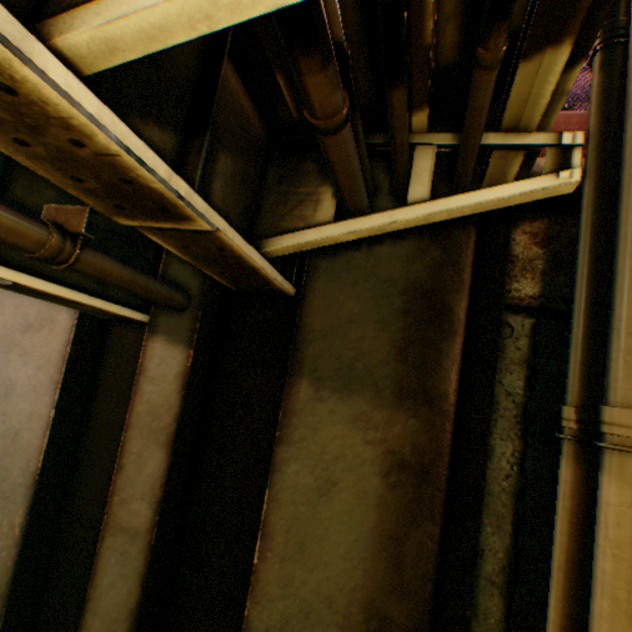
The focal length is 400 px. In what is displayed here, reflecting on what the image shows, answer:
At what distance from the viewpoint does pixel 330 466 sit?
10.2ft

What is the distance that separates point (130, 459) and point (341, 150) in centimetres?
312

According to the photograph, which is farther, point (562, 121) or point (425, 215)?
point (562, 121)

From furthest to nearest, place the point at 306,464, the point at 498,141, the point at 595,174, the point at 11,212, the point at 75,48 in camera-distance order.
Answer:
the point at 306,464, the point at 498,141, the point at 595,174, the point at 11,212, the point at 75,48

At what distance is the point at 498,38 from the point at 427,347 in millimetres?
1989

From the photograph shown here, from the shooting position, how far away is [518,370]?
374 cm

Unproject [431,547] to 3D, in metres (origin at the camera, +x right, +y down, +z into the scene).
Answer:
(0.88, 1.78, 2.97)

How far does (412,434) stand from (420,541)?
31.2 inches

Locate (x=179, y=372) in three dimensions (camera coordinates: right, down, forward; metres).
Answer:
(-1.24, 0.52, 3.60)

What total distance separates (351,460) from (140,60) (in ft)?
9.22

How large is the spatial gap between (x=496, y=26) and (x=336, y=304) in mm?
2070

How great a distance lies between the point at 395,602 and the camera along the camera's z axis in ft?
9.22

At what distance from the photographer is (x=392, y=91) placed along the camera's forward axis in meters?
2.23

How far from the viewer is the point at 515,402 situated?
12.1ft

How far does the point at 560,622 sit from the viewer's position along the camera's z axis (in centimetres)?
208

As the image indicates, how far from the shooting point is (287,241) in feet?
9.98

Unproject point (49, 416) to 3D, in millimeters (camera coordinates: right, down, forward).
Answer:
(-2588, 987, 3854)

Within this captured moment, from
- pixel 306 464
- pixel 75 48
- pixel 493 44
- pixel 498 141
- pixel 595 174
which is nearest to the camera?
pixel 75 48

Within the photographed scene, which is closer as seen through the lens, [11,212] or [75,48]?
[75,48]

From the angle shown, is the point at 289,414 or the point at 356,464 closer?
the point at 356,464

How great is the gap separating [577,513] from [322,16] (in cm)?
272

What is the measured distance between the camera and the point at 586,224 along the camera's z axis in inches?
99.2

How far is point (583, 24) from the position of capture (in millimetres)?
2264
